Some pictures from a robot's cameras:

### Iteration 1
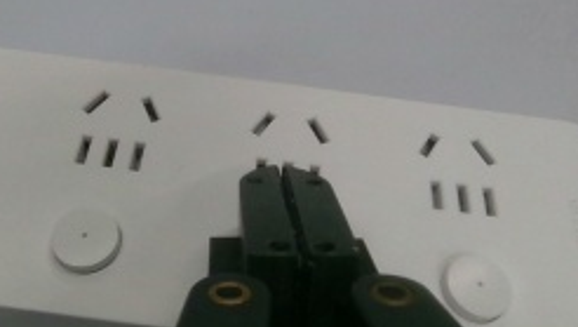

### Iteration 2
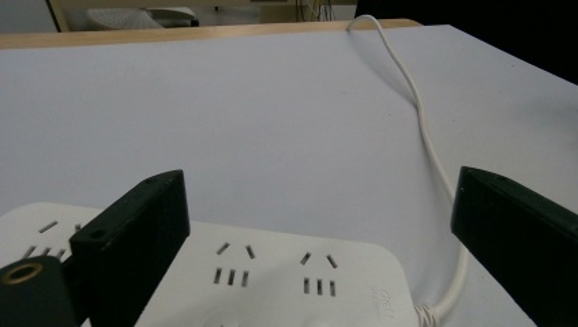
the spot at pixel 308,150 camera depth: 263 mm.
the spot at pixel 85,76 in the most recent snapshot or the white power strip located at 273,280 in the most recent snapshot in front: The white power strip located at 273,280 in the most recent snapshot.
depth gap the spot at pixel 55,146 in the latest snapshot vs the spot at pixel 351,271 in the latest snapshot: 75 mm.
